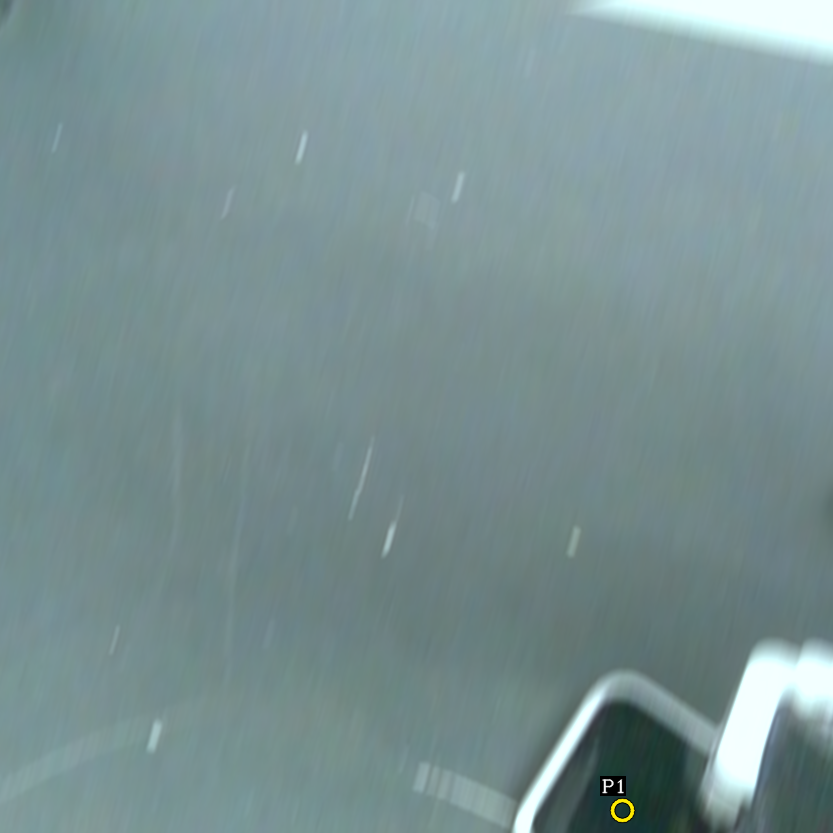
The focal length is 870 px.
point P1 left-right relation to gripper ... Right
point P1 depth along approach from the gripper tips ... 0.141 metres
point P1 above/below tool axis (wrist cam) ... Down: 0.165 metres
